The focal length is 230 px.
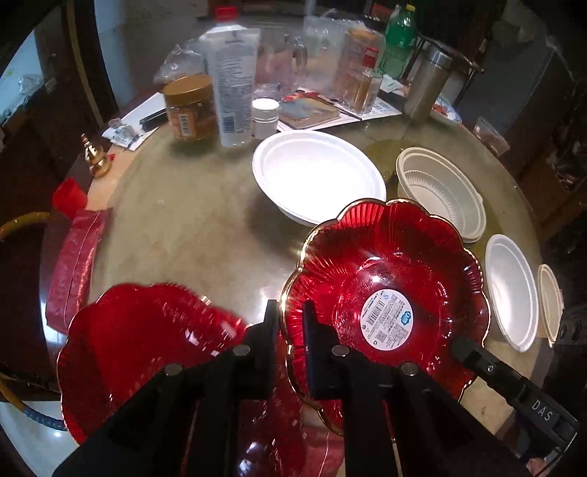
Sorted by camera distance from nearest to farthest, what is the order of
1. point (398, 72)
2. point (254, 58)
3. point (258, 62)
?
1. point (254, 58)
2. point (258, 62)
3. point (398, 72)

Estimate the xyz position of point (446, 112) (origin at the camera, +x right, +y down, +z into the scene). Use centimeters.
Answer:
(45.2, -39.4, 45.0)

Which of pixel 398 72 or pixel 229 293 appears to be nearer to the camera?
pixel 229 293

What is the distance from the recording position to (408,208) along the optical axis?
0.148m

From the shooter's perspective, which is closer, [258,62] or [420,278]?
[420,278]

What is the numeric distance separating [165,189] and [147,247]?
84 millimetres

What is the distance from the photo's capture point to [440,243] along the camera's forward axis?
0.150 metres

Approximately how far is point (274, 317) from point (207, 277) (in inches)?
5.48

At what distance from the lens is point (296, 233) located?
0.837 ft

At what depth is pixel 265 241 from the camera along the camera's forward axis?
24.6cm

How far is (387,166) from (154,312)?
0.334 metres

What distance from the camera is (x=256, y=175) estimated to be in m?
0.193

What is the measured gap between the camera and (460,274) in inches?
5.60

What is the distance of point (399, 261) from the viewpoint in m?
0.158

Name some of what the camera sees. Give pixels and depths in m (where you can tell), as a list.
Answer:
- labelled red plate (385, 290): 0.150 m
- wide white bowl (319, 172): 0.216 m
- small white bowl (511, 290)
- worktop (191, 228): 0.241 m
- ribbed cream bowl (440, 190): 0.276 m
- round barcode label (386, 321): 0.141 m

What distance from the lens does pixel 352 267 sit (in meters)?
0.152

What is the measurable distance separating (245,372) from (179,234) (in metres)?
0.207

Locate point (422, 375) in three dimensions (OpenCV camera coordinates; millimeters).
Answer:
(47, 46, 62)
